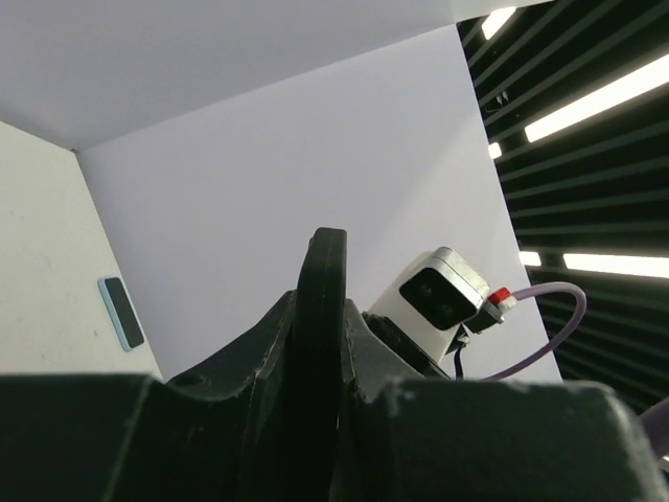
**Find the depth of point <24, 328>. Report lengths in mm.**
547 mm.

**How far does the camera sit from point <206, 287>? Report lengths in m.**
0.947 m.

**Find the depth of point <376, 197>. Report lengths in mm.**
1003 mm.

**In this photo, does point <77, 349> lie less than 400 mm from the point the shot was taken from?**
No.

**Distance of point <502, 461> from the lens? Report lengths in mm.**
30 mm.

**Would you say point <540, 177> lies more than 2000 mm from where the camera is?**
Yes.

